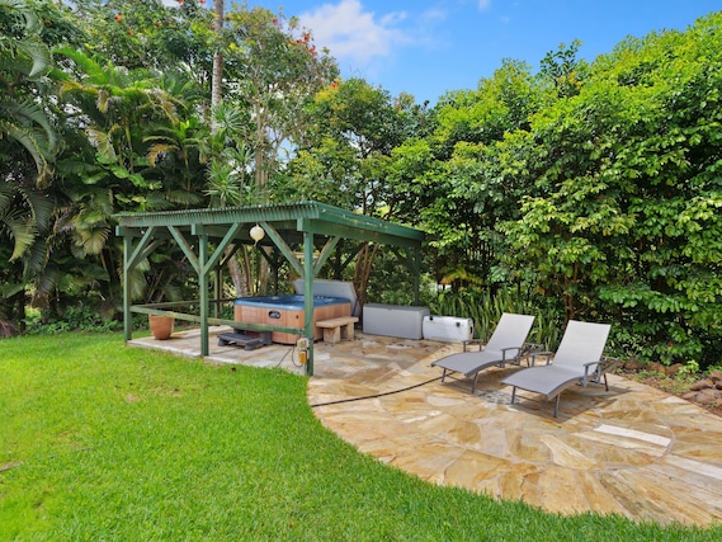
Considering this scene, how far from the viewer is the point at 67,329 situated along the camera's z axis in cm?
1055

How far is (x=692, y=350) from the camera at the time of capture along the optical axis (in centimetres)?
611

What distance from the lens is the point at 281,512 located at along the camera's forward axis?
2.82 metres

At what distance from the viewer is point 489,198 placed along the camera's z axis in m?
8.90

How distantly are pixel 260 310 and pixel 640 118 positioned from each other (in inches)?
318

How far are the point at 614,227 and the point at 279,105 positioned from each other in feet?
38.1

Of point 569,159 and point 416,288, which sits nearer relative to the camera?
point 569,159

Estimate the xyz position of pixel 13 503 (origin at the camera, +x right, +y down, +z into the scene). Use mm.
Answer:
(-2643, 1770, 3065)

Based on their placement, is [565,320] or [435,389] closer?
[435,389]

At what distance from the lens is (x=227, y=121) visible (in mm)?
11297

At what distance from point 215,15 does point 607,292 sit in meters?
14.7

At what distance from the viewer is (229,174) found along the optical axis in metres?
11.2

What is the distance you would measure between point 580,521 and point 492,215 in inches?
303

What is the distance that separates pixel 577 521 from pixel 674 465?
59.2 inches

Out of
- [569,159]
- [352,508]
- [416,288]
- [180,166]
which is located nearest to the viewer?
[352,508]

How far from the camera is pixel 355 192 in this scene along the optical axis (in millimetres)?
11972

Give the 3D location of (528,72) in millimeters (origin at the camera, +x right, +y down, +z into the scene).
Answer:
(4566, -5381, 10276)

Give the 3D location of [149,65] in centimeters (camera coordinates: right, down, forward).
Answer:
(-758, -738, 1421)

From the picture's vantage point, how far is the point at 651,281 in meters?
6.92

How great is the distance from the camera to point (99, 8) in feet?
45.1

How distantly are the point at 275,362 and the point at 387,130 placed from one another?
8.53m

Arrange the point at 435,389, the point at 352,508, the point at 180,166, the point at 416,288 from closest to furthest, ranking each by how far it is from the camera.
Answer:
the point at 352,508 → the point at 435,389 → the point at 416,288 → the point at 180,166

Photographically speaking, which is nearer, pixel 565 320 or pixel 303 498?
pixel 303 498
